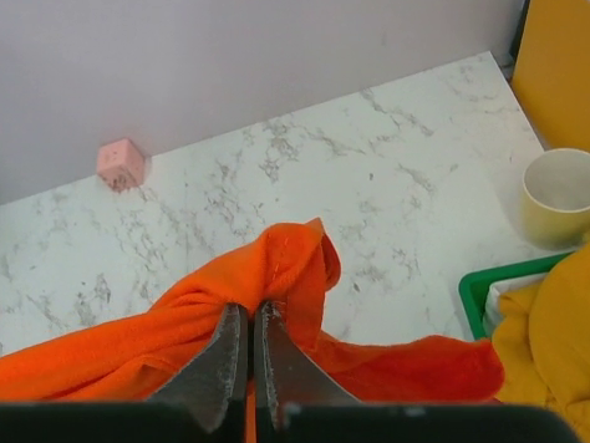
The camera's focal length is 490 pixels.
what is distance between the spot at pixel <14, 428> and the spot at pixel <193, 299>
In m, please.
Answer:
0.120 meters
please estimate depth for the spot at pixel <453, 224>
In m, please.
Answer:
0.641 meters
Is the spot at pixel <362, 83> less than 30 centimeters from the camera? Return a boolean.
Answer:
False
